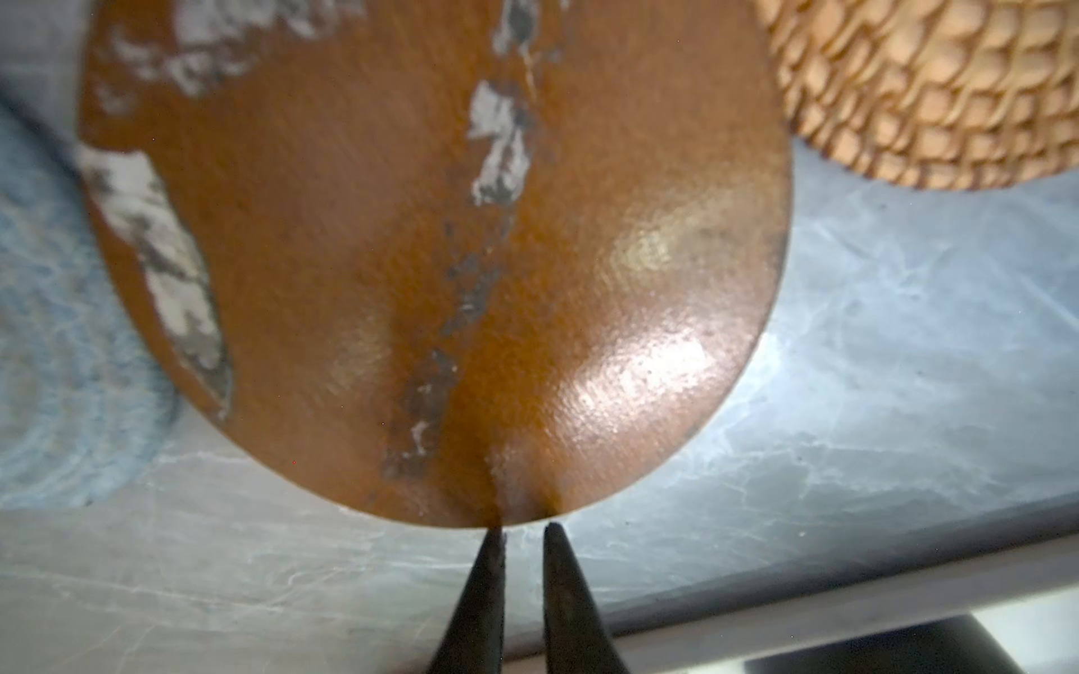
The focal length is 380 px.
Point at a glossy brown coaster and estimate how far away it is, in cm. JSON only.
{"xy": [440, 218], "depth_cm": 5.8}
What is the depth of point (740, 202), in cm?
6.0
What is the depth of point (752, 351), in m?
0.073
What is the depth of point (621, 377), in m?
0.073
